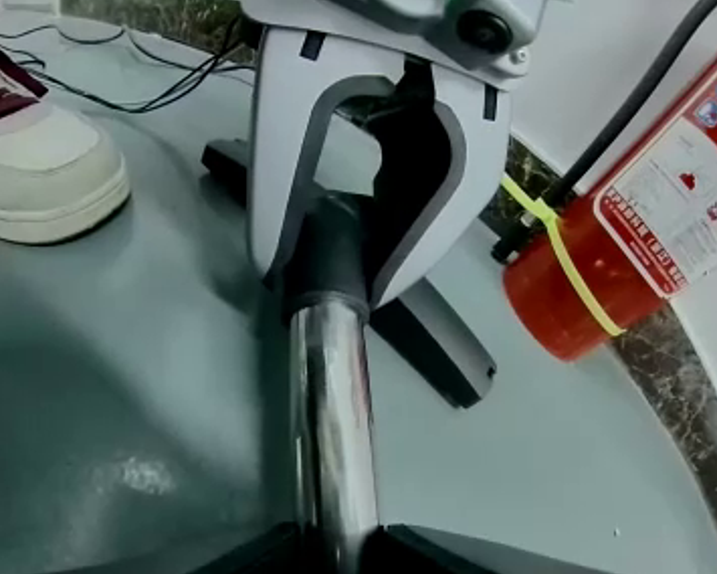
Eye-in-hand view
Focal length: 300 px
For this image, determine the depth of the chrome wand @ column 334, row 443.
Close to 0.093 m.

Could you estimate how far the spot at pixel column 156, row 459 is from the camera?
Looks like 0.104 m.

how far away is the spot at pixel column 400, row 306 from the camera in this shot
The spot at pixel column 400, row 306 sits about 0.181 m away.

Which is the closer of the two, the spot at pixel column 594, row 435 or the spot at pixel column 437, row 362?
The spot at pixel column 437, row 362 is nearer the lens.

